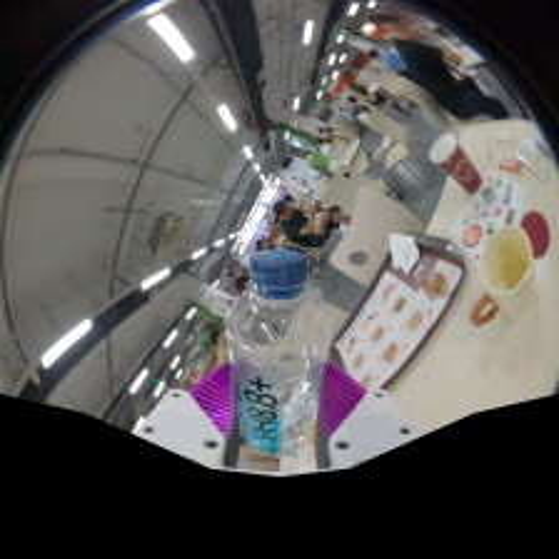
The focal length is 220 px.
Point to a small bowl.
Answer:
[485, 310]

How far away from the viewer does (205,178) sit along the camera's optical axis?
4.942 metres

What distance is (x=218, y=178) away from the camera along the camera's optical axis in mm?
5540

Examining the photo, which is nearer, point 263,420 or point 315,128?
point 263,420

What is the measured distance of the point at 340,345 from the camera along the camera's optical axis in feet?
1.997

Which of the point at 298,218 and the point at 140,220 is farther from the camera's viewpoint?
the point at 140,220

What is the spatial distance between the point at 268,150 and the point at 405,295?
8067 mm

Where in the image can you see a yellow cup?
(507, 260)

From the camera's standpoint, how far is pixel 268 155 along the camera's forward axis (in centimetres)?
708.4

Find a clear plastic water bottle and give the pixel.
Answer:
[273, 350]

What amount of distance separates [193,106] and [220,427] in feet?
14.810

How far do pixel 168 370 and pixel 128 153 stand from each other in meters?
6.955

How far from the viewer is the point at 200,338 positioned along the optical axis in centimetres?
711.8

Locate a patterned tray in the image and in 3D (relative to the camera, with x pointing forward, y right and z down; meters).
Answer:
(400, 320), at (0.418, 0.260, 0.092)

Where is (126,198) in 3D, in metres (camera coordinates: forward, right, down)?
(2.768, -2.595, -1.339)

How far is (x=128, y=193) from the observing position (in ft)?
9.090

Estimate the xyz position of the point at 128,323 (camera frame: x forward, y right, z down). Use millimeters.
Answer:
(4119, -3582, 1055)

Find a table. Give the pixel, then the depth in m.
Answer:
[447, 215], 0.383 m

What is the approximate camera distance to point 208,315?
7022mm

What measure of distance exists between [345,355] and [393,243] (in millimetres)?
330

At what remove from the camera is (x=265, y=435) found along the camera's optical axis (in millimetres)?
115

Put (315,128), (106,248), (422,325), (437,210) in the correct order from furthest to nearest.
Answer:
(315,128)
(106,248)
(437,210)
(422,325)
